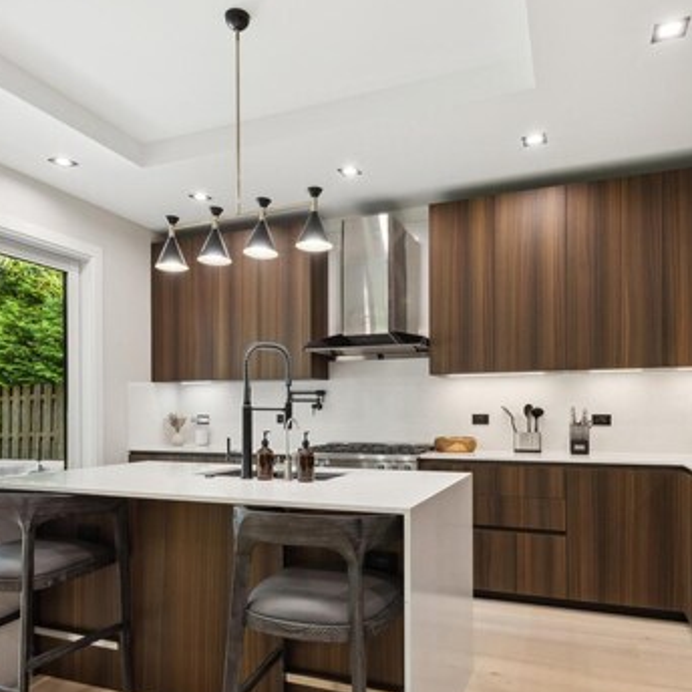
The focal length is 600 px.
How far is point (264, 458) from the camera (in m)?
2.416
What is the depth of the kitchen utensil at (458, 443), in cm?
403.5
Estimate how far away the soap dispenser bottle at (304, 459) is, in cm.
229.0
